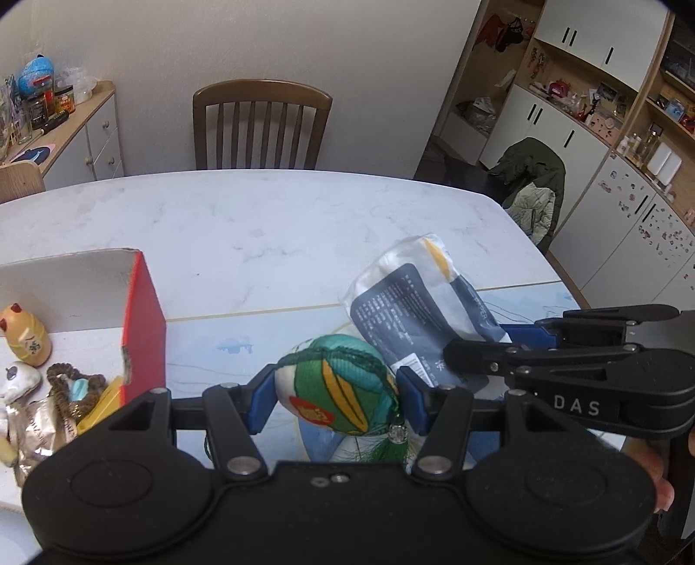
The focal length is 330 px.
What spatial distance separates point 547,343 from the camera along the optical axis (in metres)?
0.18

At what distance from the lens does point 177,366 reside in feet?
0.92

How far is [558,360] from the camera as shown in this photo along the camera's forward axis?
0.11 m

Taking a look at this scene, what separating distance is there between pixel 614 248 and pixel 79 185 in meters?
2.30

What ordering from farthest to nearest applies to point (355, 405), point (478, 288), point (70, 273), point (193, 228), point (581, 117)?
point (581, 117)
point (478, 288)
point (193, 228)
point (70, 273)
point (355, 405)

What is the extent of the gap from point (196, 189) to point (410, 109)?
1.04 m

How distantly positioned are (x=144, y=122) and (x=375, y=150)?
3.026ft

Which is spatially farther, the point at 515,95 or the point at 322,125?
the point at 515,95

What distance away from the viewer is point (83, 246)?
1.102 feet

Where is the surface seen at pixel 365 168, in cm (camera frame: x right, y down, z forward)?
(10.2, -55.0, 131.7)

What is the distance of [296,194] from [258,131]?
2.158 feet

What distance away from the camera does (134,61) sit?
66.0 cm

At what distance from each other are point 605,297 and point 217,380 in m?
2.09

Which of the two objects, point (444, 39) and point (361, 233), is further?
point (444, 39)

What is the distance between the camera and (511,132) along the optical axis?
1.99m

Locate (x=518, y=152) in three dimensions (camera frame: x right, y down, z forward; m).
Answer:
(0.927, -0.750, 1.389)

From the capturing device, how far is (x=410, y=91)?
1071 millimetres

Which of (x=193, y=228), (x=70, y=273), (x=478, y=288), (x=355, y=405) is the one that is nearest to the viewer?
(x=355, y=405)

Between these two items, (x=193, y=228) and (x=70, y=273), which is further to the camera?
(x=193, y=228)

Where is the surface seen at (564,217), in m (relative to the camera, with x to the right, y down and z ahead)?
(1.464, -0.516, 1.720)

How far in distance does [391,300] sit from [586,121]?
2470 mm

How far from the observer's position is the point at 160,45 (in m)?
0.66

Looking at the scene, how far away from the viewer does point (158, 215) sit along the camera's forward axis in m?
0.40
